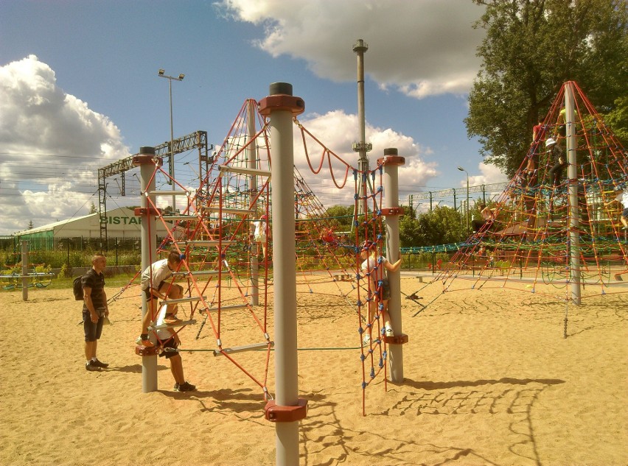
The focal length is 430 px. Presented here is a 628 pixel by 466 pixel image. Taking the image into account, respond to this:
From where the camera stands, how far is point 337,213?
5328cm

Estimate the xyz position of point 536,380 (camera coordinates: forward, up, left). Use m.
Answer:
(4.98, -1.69, -2.55)

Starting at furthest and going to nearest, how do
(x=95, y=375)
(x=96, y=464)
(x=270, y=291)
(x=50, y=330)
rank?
(x=270, y=291) > (x=50, y=330) > (x=95, y=375) > (x=96, y=464)

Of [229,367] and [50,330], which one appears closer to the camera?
[229,367]

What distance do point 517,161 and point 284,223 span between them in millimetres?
25433

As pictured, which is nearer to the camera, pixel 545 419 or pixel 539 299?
pixel 545 419

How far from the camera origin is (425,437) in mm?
3676

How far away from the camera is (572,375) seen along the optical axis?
5.10 m

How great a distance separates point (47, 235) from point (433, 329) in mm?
40499

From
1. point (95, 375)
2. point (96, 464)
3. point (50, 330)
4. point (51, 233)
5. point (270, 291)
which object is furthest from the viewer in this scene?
point (51, 233)

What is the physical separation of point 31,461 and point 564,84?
36.9 ft

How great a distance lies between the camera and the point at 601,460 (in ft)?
10.5

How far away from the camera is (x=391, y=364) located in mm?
5047

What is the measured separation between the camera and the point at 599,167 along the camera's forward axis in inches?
635

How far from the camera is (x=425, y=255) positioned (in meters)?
27.5

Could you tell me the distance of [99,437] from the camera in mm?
3900

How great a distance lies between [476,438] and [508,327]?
192 inches

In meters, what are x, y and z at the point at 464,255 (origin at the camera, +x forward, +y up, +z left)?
(10.27, -0.52, -3.56)

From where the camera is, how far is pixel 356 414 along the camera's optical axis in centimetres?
421

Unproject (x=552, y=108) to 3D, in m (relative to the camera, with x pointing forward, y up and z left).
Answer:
(10.10, 2.90, -5.55)

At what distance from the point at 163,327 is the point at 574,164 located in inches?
365

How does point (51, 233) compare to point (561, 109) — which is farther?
point (51, 233)

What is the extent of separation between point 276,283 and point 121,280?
19.1 meters
